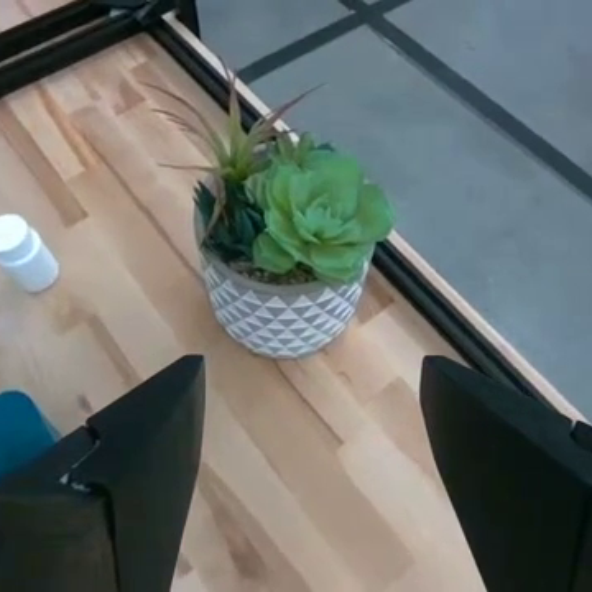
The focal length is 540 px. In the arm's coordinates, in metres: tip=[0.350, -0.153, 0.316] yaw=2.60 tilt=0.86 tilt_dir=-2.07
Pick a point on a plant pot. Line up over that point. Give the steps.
Plant pot: at (283, 319)
Going straight down, the gripper lands at: (308, 533)
Offset right in the image ≈ -0.016 m
Offset up in the image ≈ 0.133 m
Image right, in the arm's axes = (cos(yaw), sin(yaw)) = (cos(2.60), sin(2.60)) = (-0.857, 0.516)
Image up, in the arm's axes = (-sin(yaw), cos(yaw)) = (-0.516, -0.857)
Move = offset right * image right + offset up * image up = -0.016 * (-0.857, 0.516) + 0.133 * (-0.516, -0.857) = (-0.055, -0.122) m
New position = tip + move = (0.350, -0.153) + (-0.055, -0.122) = (0.295, -0.275) m
Length of the move = sqrt((-0.055)^2 + (-0.122)^2) = 0.134 m
Lined up before moving (within 0.02 m)? 0.134 >= 0.02, so no
